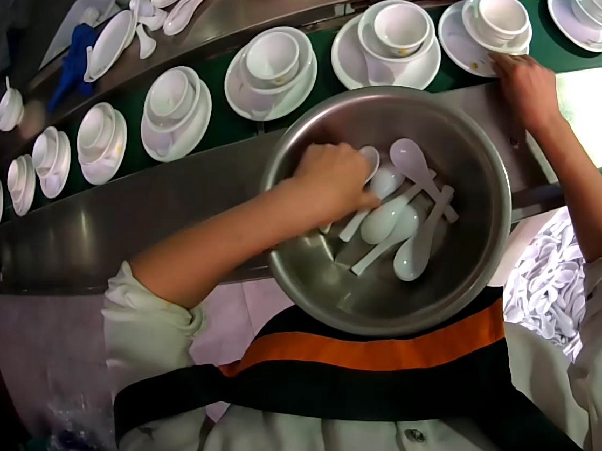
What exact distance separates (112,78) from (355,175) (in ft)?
1.870

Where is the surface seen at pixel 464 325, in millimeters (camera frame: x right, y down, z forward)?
(134, 91, 251)

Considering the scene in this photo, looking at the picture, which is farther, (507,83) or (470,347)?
(507,83)

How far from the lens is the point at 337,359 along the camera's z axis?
25.2 cm

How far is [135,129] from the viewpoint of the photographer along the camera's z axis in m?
0.541

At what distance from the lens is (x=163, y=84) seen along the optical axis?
475 mm

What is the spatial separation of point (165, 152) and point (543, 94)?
22.20 inches

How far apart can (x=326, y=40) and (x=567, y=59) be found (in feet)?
1.414

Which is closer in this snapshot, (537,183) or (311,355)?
(311,355)

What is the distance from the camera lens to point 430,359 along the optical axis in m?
0.232

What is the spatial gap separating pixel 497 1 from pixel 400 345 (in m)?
0.476

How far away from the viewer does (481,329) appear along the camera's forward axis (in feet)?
0.761

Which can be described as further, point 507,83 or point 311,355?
point 507,83

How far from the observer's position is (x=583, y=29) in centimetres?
33.9

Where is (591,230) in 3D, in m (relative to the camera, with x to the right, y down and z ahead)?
(0.318, 0.021, 0.266)

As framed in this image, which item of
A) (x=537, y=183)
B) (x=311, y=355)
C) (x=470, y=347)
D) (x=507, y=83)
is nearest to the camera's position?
(x=470, y=347)

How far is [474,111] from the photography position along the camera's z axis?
40.8 cm

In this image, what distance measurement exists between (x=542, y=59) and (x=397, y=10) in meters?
0.273

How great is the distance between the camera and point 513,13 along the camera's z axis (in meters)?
0.347

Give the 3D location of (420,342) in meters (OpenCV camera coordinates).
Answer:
(0.097, 0.105, 0.262)

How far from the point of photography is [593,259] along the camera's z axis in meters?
0.273

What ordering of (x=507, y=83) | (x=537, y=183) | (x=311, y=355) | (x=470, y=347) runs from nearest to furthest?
1. (x=470, y=347)
2. (x=311, y=355)
3. (x=507, y=83)
4. (x=537, y=183)

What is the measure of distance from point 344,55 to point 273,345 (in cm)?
41.3
